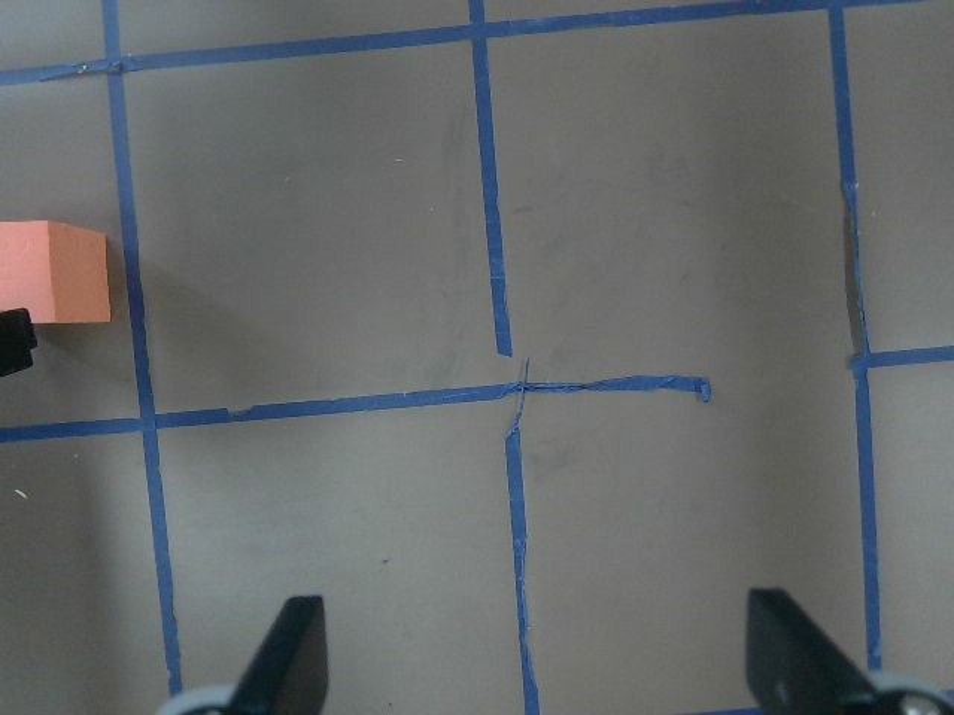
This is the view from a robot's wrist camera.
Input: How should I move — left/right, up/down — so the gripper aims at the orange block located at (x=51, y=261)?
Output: left 26.3 cm, up 8.9 cm
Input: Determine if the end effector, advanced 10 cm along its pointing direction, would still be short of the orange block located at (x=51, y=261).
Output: yes
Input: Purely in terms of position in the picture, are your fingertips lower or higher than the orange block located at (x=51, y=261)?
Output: lower
